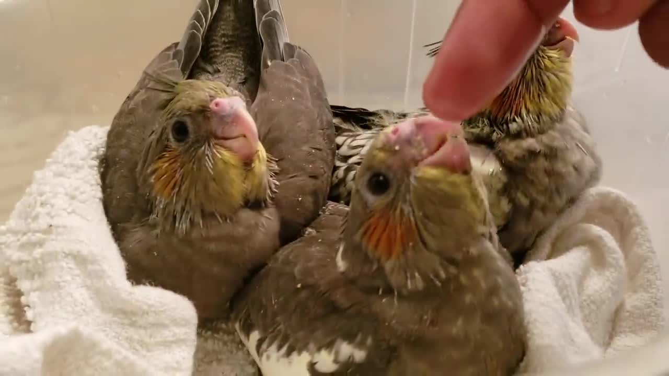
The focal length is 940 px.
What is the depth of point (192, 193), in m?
0.295
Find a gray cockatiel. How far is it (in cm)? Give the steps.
Location: (514, 143)
Edge pixels: (337, 157), (590, 137)
Size in pixels = √((590 - 337)² + (157 - 137)²) = 254 px
Actual size ≈ 8.7 cm
Distance from the camera = focal length · actual size / size in pixels = 940 · 8.7 / 254 = 32.2 cm
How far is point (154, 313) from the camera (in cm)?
29.3
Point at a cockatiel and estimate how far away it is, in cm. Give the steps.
Location: (393, 273)
Edge pixels: (258, 365), (487, 209)
Size in pixels = √((487 - 258)² + (365 - 209)²) = 277 px
Actual size ≈ 7.8 cm
Distance from the camera = focal length · actual size / size in pixels = 940 · 7.8 / 277 = 26.5 cm
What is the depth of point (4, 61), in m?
0.371
